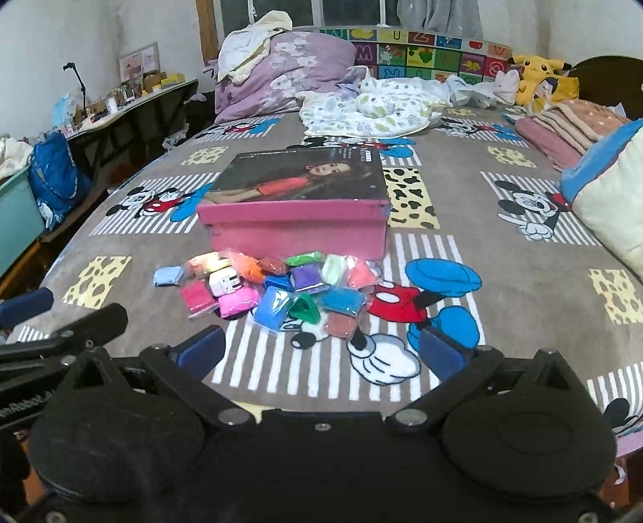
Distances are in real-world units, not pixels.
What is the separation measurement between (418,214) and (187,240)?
0.440 metres

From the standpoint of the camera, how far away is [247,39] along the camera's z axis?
1.144 meters

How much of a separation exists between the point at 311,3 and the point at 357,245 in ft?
5.754

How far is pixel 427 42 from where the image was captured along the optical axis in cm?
131.5

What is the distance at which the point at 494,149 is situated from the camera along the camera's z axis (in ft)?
2.617

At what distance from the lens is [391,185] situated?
62.7cm

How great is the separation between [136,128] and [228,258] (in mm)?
2115

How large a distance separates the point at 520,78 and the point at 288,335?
6.207 ft

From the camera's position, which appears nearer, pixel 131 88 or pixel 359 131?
pixel 359 131

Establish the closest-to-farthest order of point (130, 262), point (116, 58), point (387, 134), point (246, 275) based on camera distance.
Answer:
point (246, 275)
point (130, 262)
point (387, 134)
point (116, 58)

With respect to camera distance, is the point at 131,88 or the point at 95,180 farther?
the point at 131,88

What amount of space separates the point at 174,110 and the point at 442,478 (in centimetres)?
227.8

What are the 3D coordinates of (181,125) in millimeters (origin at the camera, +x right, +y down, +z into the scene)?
(-992, -943, 1775)

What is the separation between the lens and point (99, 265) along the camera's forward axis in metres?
0.487

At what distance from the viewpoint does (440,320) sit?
14.19 inches

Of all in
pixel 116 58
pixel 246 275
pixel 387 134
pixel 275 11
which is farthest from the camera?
pixel 116 58

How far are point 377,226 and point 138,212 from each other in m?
0.581

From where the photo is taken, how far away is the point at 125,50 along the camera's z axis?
141.4 centimetres

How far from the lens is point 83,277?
18.24 inches

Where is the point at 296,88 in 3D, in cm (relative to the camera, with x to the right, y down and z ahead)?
(-11.6, -75.5, 116.3)

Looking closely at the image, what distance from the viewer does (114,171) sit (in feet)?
5.466

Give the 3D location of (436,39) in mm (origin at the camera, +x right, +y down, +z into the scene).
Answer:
(653, -1273, 1289)

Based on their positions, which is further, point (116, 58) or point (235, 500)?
point (116, 58)
